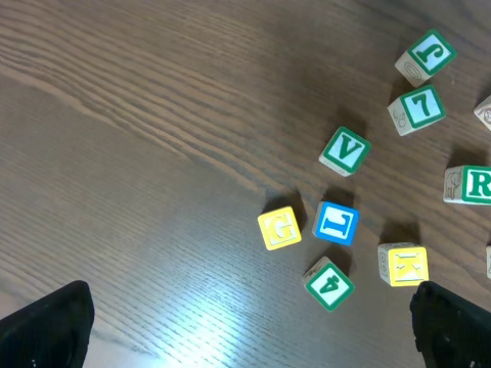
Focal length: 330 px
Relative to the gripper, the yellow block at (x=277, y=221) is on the right.
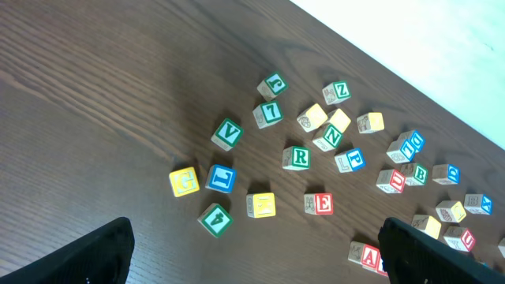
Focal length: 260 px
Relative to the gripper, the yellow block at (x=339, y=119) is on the right.
